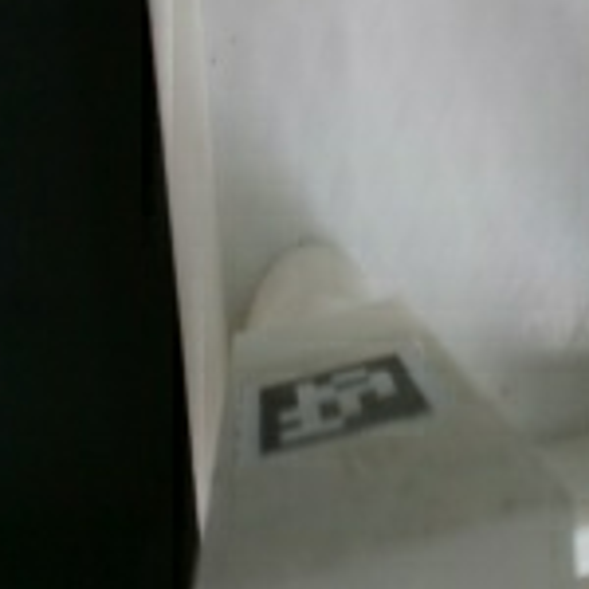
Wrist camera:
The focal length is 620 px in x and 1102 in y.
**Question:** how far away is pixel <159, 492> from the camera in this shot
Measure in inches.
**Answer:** around 6 inches

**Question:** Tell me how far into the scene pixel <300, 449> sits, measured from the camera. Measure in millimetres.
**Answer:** around 71 millimetres

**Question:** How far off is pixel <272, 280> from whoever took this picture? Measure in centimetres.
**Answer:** around 14 centimetres

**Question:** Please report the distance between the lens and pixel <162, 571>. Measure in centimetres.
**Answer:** around 15 centimetres

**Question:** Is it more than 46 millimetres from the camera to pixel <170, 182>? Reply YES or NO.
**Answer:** YES

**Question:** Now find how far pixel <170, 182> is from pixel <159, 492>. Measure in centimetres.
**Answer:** around 6 centimetres

